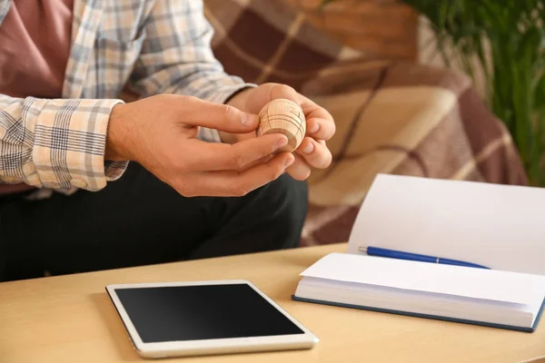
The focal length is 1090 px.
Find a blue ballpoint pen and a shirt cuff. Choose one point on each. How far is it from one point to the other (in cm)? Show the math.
Blue ballpoint pen: at (415, 257), depth: about 127.6 cm
Shirt cuff: at (73, 143), depth: about 123.9 cm
Difference across the image: about 41.4 cm
Depth difference = 127.6 - 123.9 = 3.7 cm
Straight-line distance = sqrt(difference across the image^2 + depth difference^2) = sqrt(41.4^2 + 3.7^2) = 41.6 cm
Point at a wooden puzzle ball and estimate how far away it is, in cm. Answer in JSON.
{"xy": [283, 122], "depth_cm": 116.1}
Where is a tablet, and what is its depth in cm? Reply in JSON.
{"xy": [204, 319], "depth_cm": 105.6}
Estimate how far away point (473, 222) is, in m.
1.28
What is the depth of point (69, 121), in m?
1.25
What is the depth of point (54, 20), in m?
1.53
